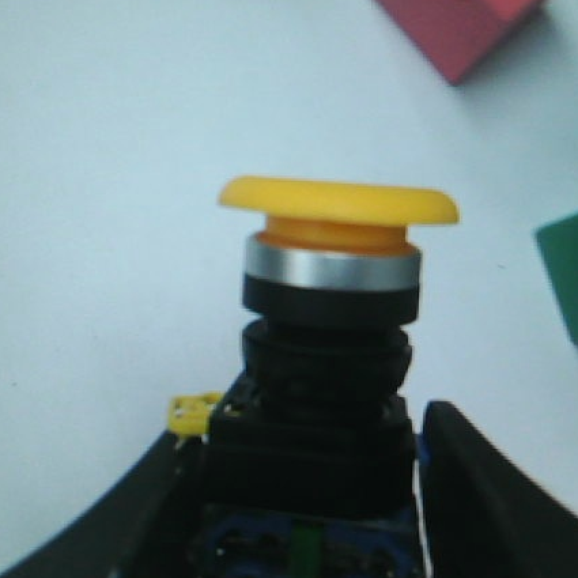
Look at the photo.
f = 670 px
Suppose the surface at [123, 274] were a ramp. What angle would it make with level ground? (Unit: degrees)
0

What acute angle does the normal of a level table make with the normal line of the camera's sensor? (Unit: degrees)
9

